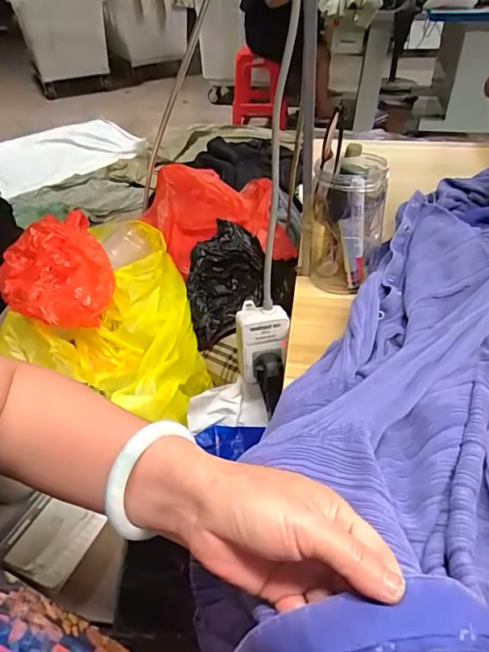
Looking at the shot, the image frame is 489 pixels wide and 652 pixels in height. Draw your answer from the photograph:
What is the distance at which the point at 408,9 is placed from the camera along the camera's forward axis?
2.261m

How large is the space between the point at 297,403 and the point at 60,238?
0.398m

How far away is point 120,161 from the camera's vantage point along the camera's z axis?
272.6 centimetres

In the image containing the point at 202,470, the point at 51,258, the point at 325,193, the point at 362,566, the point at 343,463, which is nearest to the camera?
the point at 362,566

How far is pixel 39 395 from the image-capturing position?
329 millimetres

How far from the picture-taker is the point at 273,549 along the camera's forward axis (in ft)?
0.773

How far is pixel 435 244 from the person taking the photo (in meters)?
0.567

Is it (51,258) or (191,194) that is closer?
(51,258)

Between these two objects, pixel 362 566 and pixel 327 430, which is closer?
pixel 362 566

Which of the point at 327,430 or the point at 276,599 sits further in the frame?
the point at 327,430

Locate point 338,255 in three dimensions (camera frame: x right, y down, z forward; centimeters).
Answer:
(11.9, -9.1, 59.2)

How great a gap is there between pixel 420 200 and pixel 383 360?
253 millimetres

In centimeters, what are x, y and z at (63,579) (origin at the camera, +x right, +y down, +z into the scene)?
(-19.5, 27.0, 51.1)

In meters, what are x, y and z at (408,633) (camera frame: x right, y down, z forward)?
(0.075, 0.140, 0.225)

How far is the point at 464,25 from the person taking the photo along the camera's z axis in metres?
2.231

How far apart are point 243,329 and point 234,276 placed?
213 millimetres

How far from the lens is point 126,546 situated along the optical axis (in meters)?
0.527

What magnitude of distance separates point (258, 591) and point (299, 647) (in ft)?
0.113

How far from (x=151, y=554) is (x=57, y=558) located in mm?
98

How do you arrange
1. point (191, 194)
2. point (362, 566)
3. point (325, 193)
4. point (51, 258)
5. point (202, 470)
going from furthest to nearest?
point (191, 194), point (51, 258), point (325, 193), point (202, 470), point (362, 566)

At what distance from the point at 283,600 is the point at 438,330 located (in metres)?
0.315

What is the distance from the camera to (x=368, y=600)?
0.237 meters

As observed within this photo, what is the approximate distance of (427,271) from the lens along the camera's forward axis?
1.833 ft
